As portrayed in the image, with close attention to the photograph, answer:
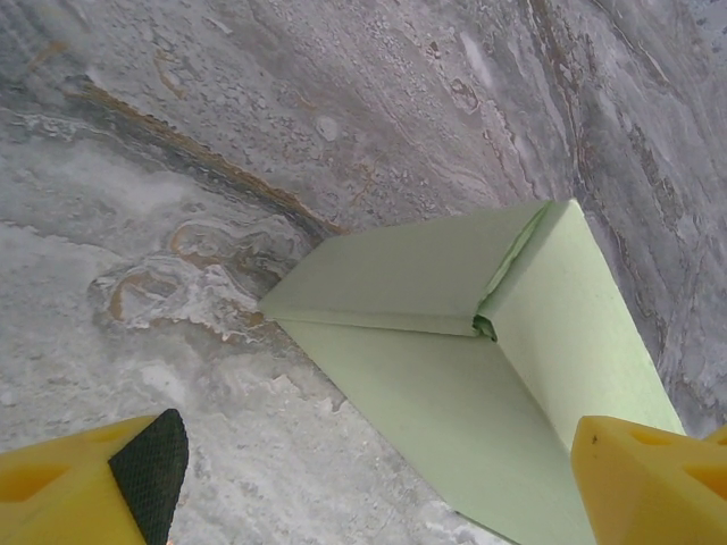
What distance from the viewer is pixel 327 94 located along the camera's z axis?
0.614ft

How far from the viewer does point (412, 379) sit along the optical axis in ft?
0.41

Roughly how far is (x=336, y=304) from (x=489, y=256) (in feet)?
0.15

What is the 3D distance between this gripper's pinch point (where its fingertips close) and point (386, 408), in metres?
0.07

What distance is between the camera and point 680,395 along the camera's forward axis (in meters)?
0.40

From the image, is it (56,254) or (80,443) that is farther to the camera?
(56,254)

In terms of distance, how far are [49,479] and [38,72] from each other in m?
0.12

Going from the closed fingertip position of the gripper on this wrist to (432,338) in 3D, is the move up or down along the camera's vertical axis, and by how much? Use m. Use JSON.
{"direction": "up", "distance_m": 0.020}

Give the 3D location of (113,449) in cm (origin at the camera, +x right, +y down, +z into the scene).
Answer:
(-4.3, 2.9, 7.3)

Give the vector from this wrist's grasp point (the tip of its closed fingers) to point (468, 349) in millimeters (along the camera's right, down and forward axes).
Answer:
(20, -19, 1)

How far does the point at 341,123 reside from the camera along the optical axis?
0.19 meters

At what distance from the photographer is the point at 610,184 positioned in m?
0.34

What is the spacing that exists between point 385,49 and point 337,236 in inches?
3.71

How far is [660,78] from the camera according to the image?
1.337 feet

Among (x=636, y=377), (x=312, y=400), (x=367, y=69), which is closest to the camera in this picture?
(x=636, y=377)

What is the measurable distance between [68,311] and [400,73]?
17.0cm

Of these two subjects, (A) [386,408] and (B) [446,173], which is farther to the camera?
(B) [446,173]

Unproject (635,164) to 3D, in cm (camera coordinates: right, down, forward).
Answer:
(22.1, -9.0, 36.6)

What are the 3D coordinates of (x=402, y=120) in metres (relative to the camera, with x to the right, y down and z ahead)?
(0.016, -0.073, 0.212)

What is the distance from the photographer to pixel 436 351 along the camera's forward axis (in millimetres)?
103

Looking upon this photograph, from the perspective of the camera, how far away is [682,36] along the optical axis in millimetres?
445

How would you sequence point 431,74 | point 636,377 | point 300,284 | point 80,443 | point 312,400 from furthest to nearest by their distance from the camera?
1. point 431,74
2. point 312,400
3. point 300,284
4. point 636,377
5. point 80,443

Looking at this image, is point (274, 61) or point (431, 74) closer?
point (274, 61)

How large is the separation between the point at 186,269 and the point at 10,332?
0.05 metres

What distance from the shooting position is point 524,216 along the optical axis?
10.3 cm

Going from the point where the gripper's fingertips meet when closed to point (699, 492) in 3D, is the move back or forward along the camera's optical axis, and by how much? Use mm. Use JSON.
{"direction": "back", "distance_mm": 33}

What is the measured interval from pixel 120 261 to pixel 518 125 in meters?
0.23
